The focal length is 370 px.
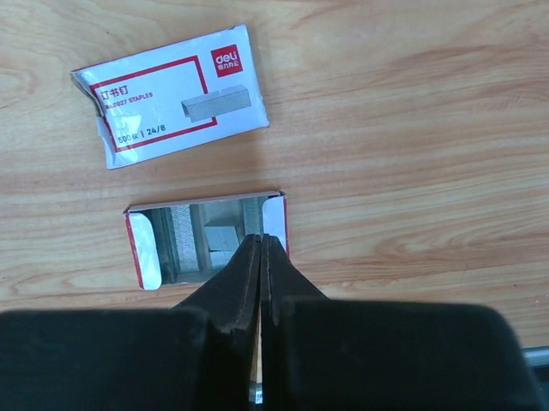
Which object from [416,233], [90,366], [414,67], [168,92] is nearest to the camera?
[90,366]

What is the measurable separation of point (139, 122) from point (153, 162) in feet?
0.071

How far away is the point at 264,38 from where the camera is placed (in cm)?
14.7

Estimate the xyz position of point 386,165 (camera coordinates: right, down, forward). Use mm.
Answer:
(52, -18, 172)

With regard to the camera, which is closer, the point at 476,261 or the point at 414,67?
the point at 414,67

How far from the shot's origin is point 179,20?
0.141 m

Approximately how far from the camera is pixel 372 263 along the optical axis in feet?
0.617

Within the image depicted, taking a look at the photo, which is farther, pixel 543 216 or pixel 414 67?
pixel 543 216

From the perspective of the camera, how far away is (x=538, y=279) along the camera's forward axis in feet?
0.672

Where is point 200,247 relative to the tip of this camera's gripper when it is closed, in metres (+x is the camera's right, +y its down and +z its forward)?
(-0.023, 0.002, 0.019)

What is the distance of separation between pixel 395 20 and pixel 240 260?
0.386 ft

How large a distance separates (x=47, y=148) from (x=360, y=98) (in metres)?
0.135

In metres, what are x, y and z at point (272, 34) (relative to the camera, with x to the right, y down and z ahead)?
(-0.001, -0.069, 0.147)

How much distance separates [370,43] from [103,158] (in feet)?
0.402

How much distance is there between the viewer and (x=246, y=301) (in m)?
0.082

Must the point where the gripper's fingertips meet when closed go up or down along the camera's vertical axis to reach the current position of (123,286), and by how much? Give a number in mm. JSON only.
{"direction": "down", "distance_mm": 22}

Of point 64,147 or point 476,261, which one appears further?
point 476,261

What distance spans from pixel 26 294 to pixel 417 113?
0.657ft

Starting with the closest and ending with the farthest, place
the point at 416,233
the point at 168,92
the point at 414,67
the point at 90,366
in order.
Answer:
1. the point at 90,366
2. the point at 168,92
3. the point at 414,67
4. the point at 416,233

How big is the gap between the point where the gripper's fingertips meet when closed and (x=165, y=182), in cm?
4.7

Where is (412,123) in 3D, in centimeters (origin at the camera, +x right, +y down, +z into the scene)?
(6.2, -3.7, 16.7)

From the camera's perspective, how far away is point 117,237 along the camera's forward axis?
0.166 m

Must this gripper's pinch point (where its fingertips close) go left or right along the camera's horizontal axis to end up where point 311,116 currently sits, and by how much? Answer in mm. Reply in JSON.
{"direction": "right", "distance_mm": 28}

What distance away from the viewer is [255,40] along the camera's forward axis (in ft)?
0.483

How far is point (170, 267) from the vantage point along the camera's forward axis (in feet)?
0.554

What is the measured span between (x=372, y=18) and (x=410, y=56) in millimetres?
23

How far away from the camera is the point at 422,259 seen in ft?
0.626
